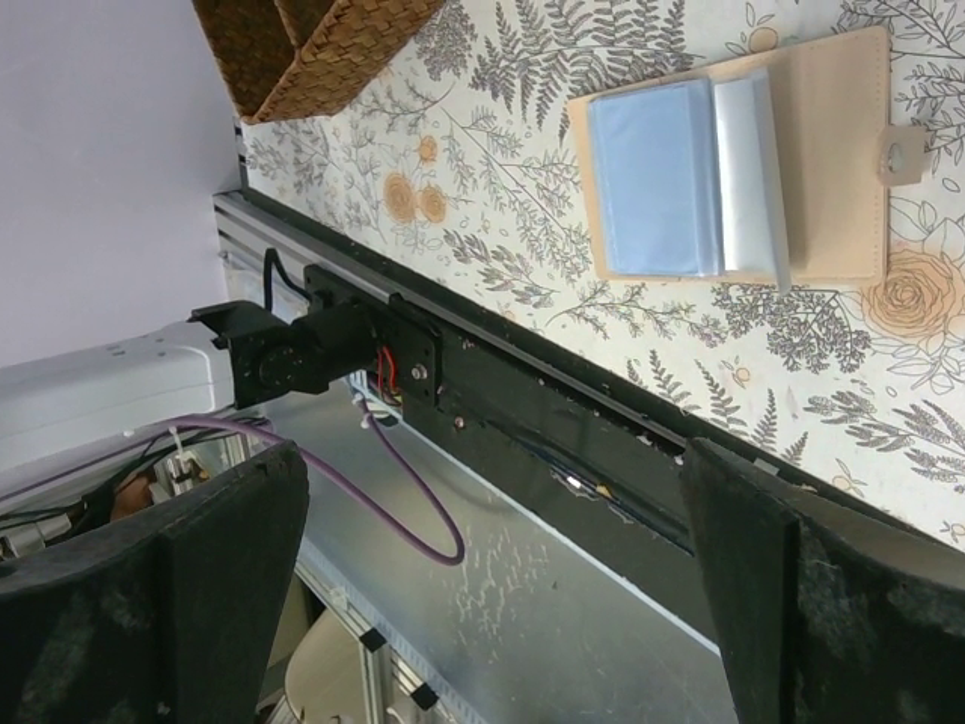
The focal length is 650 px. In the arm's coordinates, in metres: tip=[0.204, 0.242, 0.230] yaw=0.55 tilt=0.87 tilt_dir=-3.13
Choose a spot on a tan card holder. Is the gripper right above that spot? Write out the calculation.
Tan card holder: at (849, 154)
Going straight down, the gripper lands at: (851, 250)
Gap right in the image: about -0.010 m
Gap up in the image: about 0.040 m
Image right, in the arm's axes = (cos(yaw), sin(yaw)) = (cos(0.55), sin(0.55)) = (0.853, 0.523)
Image up, in the arm's axes = (-sin(yaw), cos(yaw)) = (-0.523, 0.853)
Move = gap right * image right + gap up * image up = -0.010 * (0.853, 0.523) + 0.040 * (-0.523, 0.853) = (-0.029, 0.029) m
Goal = tip + move = (0.204, 0.242) + (-0.029, 0.029) = (0.175, 0.271) m
Length of the move = sqrt((-0.029)^2 + 0.029^2) = 0.041 m
Lined up (within 0.02 m)? 0.041 >= 0.02, so no
